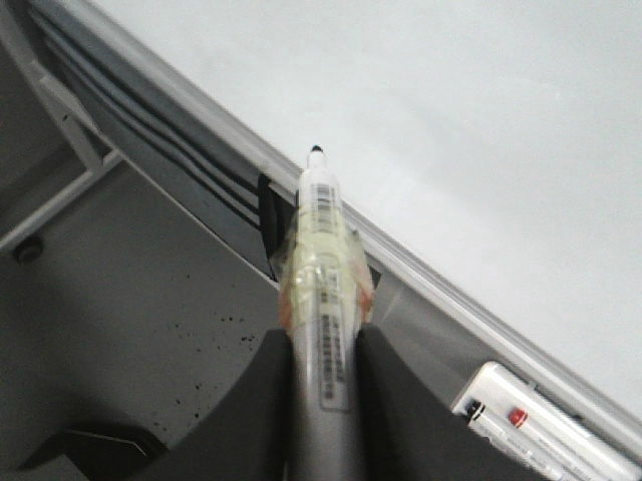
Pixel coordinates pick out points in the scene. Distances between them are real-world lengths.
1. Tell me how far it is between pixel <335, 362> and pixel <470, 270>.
approximately 201 millimeters
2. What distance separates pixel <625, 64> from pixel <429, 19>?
approximately 89 millimeters
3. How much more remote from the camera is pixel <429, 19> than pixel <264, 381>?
approximately 154 millimeters
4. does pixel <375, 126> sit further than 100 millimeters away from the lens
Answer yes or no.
yes
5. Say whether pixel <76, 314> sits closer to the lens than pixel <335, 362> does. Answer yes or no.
no
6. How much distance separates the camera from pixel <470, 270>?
approximately 282 millimeters
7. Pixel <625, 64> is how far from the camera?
approximately 204 millimeters
